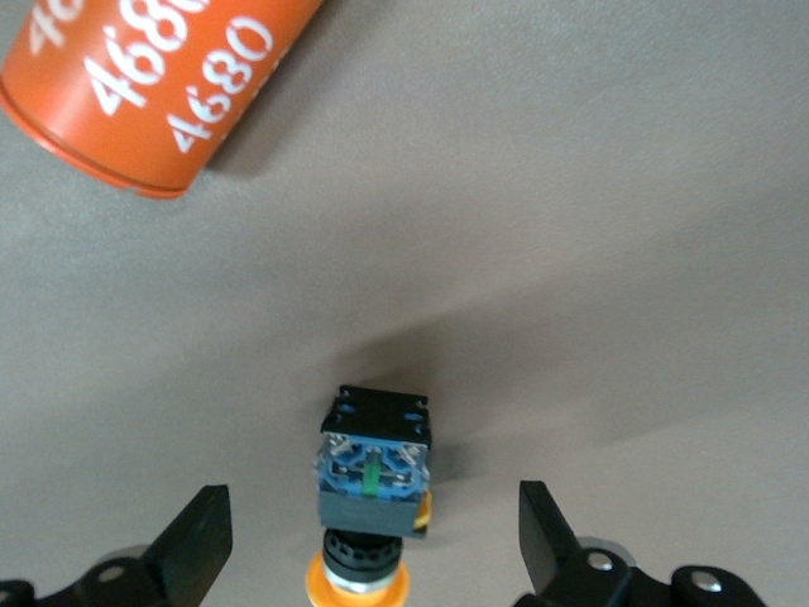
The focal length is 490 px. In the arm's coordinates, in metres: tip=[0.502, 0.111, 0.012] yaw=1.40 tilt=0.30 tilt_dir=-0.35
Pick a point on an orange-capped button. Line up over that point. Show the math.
Orange-capped button: pixel (373, 463)
Spot straight below the gripper: (377, 494)
Error right in the picture ≈ 0.000 m
Error up in the picture ≈ 0.016 m
Picture right, in the arm's axes = (cos(yaw), sin(yaw)) = (cos(1.40), sin(1.40)) = (0.170, 0.985)
Picture up, in the arm's axes = (-sin(yaw), cos(yaw)) = (-0.985, 0.170)
Move = error right × picture right + error up × picture up = 0.000 × (0.170, 0.985) + 0.016 × (-0.985, 0.170) = (-0.016, 0.003) m
Target = tip + move = (0.502, 0.111) + (-0.016, 0.003) = (0.486, 0.114) m
Length of the move = √((-0.016)² + 0.003²) = 0.016 m
Already lined up (within 0.02 m)? 0.016 < 0.02, so yes
